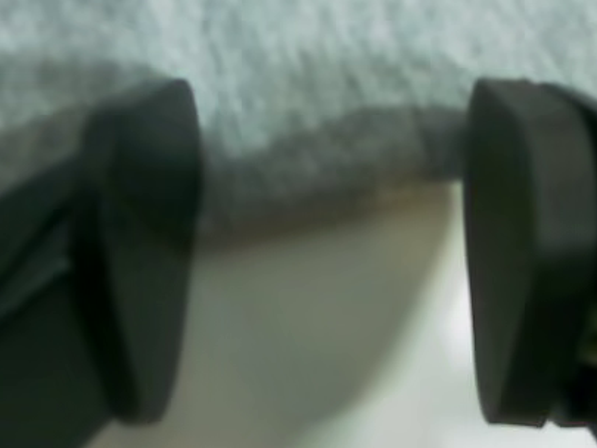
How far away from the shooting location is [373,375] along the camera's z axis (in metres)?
0.120

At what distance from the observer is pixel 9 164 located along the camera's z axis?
0.358ft

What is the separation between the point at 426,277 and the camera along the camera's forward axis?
4.73 inches

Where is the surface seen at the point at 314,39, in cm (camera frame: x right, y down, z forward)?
(0.2, -2.6, 11.0)

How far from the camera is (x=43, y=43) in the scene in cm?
10.8

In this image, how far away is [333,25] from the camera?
11.0 centimetres

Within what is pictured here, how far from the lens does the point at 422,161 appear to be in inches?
4.23

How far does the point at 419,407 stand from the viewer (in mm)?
120

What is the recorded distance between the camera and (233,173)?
0.108m

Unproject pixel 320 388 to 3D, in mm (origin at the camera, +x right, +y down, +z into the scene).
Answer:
(4, 24, 120)

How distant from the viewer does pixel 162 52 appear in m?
0.109

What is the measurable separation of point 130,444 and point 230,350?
0.020 metres

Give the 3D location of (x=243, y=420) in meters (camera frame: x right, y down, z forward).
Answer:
(-0.008, 0.029, 0.120)
